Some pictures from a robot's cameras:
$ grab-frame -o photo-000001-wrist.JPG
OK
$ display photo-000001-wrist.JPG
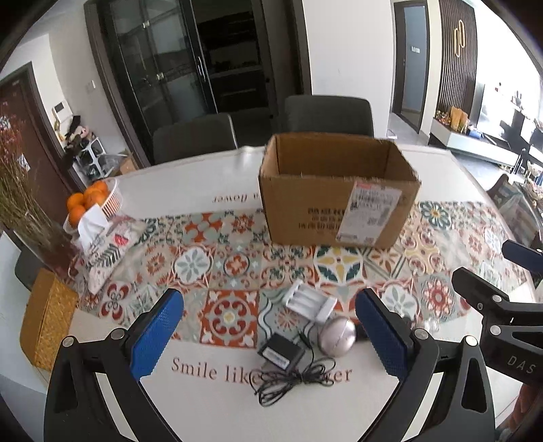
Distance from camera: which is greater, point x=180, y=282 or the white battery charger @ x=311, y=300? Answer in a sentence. As for point x=180, y=282 and the white battery charger @ x=311, y=300, the farther away is point x=180, y=282.
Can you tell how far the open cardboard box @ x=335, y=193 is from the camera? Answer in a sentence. The range from the camera to the open cardboard box @ x=335, y=193 is 11.0 in.
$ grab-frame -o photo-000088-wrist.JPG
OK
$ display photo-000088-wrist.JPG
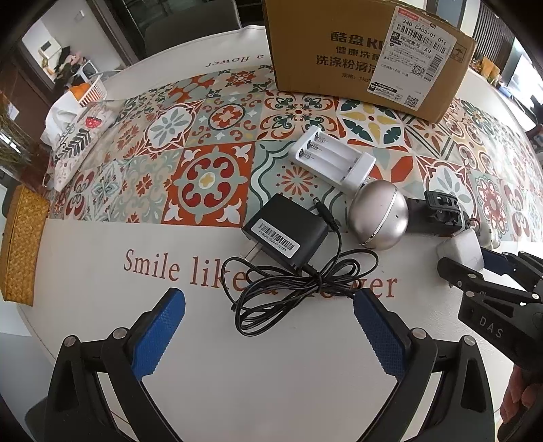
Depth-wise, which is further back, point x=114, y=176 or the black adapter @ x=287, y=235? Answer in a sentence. Of point x=114, y=176 and the black adapter @ x=287, y=235, the more distant from the viewpoint is point x=114, y=176.
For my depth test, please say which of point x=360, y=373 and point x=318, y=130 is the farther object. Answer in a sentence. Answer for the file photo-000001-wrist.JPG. Of the pair point x=360, y=373 and point x=318, y=130, the one farther out is point x=318, y=130.
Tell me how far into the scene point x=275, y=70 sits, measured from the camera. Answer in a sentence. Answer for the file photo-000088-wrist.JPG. Along the camera's viewing axis, point x=275, y=70 is 8.2 in out.
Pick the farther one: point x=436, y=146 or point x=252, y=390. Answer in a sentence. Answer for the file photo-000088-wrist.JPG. Of point x=436, y=146 and point x=252, y=390, the one with the larger depth is point x=436, y=146.
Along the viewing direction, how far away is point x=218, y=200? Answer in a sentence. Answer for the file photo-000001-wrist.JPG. The z-distance from the camera to point x=218, y=200 is 20.1 in.
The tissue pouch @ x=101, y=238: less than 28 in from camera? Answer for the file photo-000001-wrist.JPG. Yes
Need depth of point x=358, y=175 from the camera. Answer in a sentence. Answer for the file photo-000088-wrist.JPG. The camera depth at point x=358, y=175 is 6.8 in.
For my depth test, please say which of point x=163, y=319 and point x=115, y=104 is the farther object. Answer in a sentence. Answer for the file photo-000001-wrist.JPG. Between point x=163, y=319 and point x=115, y=104, the one lying at greater depth is point x=115, y=104.
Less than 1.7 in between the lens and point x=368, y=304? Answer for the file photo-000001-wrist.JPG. No
